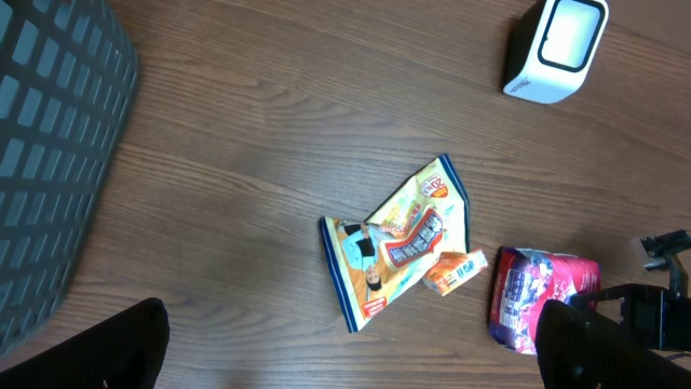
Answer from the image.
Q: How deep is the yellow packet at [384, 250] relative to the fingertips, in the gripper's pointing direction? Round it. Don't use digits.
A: twenty-eight centimetres
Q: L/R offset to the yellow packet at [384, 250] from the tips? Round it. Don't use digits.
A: right four centimetres
